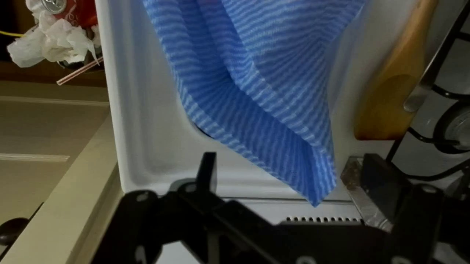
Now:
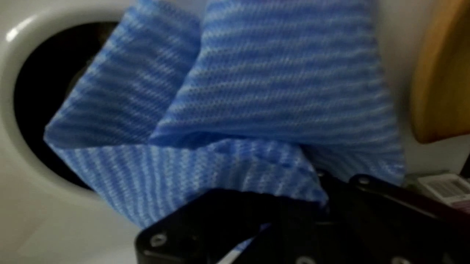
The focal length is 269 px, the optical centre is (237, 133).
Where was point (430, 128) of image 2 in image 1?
[362, 134]
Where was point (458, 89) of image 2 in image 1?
[375, 119]
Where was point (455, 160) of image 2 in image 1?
[380, 154]
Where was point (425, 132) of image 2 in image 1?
[359, 135]
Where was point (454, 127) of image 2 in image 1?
[374, 135]
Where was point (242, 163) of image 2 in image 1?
moved
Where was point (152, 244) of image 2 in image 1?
on the gripper
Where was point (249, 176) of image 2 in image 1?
moved
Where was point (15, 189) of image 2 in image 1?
[176, 128]
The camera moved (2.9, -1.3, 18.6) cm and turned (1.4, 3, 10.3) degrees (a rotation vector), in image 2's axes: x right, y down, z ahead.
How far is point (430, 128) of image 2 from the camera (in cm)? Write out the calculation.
Same point in image 1: (362, 134)
Lens distortion: small
Without the rotation = (362, 134) rotated by (-1.4, -3, -10.3) degrees = (344, 120)
Disparity in x = 344 - 430 = -86 px
Pixels from centre = 344 - 237 = 107 px
Depth = (focal length * move right - pixels from centre * move ahead) / disparity = (269 * 2.9 - 107 * 18.6) / (-86) = (780.1 - 1990.2) / (-86) = -1210.1 / (-86) = 14.1 cm
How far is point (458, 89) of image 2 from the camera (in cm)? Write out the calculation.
Same point in image 1: (375, 119)
Lens distortion: small
Without the rotation = (375, 119) rotated by (-1.4, -3, -10.3) degrees = (353, 103)
Disparity in x = 353 - 458 = -105 px
Pixels from centre = 353 - 237 = 116 px
Depth = (focal length * move right - pixels from centre * move ahead) / disparity = (269 * 2.9 - 116 * 18.6) / (-105) = (780.1 - 2157.6) / (-105) = -1377.5 / (-105) = 13.1 cm
